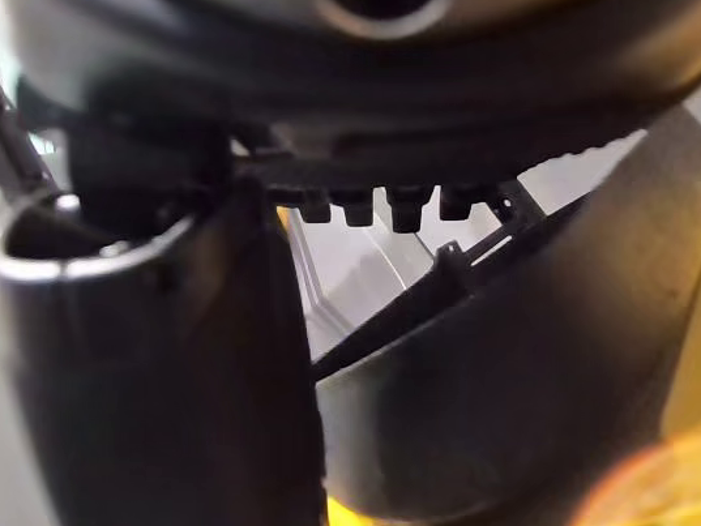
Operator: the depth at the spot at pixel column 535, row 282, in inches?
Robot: I'd estimate 3.8 inches.
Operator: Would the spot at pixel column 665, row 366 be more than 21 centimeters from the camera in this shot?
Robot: no
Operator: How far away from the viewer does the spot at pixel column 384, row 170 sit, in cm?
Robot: Depth: 6.6 centimeters.
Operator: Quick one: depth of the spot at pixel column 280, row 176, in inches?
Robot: 2.4 inches or so.
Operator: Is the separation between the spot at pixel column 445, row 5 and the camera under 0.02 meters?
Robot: no
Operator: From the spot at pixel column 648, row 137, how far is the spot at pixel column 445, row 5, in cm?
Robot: It comes to 14.3 centimeters.
